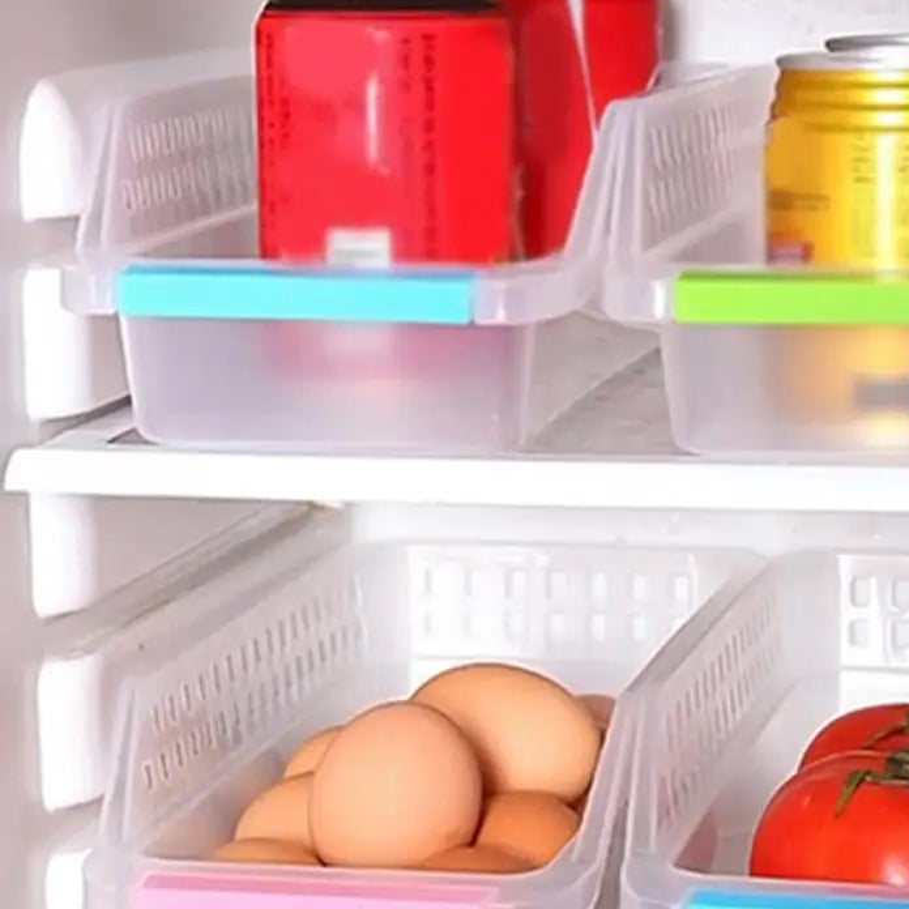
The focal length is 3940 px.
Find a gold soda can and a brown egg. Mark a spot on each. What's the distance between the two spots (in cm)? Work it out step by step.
Gold soda can: pixel (891, 210), depth ~ 101.7 cm
Brown egg: pixel (520, 728), depth ~ 112.8 cm
Offset in the image plane ~ 17.1 cm
Depth offset = 112.8 - 101.7 = 11.1 cm
Total distance = sqrt(offset in the image plane**2 + depth offset**2) = sqrt(17.1**2 + 11.1**2) = 20.4 cm
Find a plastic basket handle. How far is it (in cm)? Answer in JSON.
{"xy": [863, 301], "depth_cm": 99.1}
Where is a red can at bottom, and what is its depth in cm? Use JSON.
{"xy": [385, 133], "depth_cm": 101.6}
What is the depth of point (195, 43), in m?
1.174
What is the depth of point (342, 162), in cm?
102.0
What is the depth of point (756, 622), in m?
1.229
